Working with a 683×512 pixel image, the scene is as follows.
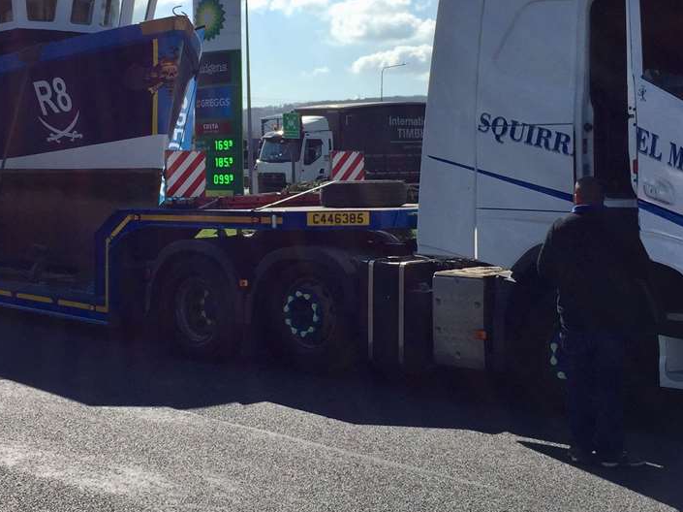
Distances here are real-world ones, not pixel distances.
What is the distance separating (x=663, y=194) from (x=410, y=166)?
31.4 metres

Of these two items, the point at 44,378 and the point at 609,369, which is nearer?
the point at 609,369

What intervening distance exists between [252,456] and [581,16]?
362 cm

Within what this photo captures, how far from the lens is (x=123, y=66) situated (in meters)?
11.9

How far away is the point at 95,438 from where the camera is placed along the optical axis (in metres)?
6.76

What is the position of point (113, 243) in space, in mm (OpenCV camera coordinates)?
(-2228, -119, 10156)

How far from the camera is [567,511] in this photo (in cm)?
547

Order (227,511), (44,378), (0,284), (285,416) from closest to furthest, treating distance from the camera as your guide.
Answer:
(227,511), (285,416), (44,378), (0,284)

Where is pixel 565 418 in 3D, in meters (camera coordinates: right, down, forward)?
(1.57, 1.13, 7.64)

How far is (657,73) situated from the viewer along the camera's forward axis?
6.54 meters

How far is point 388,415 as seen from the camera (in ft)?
24.8

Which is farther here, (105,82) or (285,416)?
(105,82)

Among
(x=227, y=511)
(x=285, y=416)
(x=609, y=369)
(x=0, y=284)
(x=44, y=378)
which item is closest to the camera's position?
(x=227, y=511)

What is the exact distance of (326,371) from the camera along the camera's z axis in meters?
8.92

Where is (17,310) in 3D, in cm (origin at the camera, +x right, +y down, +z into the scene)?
(-415, 70, 1332)

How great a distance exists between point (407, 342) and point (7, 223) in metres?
7.73

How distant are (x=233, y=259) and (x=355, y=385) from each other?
66.1 inches

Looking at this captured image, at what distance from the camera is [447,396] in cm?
828

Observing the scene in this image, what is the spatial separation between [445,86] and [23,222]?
7.79 metres

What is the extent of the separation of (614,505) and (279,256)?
4000mm

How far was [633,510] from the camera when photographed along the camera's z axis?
553 cm

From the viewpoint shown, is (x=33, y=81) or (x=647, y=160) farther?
(x=33, y=81)

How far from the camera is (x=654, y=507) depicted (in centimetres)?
560
